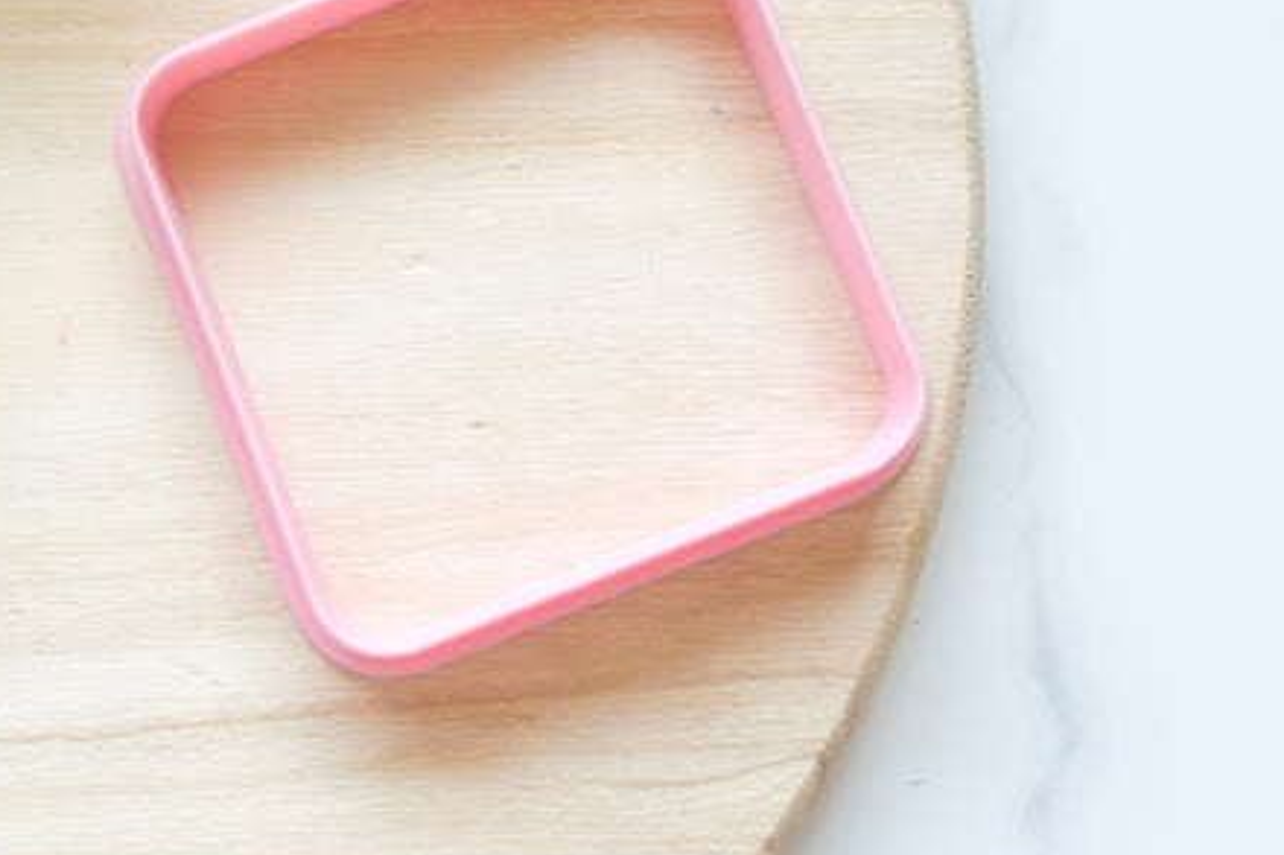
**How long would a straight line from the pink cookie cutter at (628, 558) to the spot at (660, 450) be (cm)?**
2.0 cm

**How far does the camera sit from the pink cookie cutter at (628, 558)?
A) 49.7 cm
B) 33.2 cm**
B

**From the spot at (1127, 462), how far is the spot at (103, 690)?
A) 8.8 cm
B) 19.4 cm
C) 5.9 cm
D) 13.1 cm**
D

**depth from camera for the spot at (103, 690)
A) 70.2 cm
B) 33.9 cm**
B

